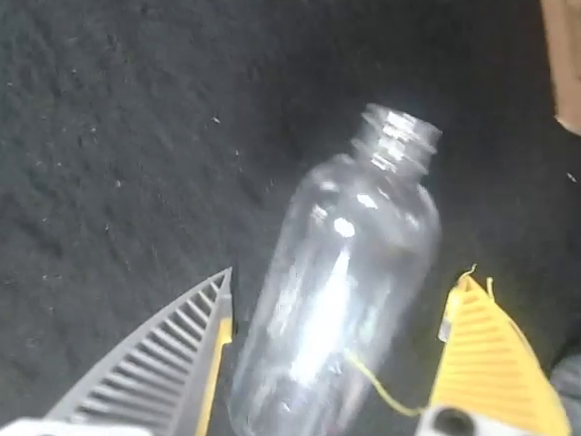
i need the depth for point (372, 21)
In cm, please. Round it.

Its depth is about 13 cm.

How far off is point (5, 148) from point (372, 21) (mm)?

Straight line: 128 mm.

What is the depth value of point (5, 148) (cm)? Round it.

That's 15 cm.

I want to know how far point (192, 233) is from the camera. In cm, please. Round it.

Estimated at 16 cm.

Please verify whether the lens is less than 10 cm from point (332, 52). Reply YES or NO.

NO

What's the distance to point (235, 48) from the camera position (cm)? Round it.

It's 14 cm away.

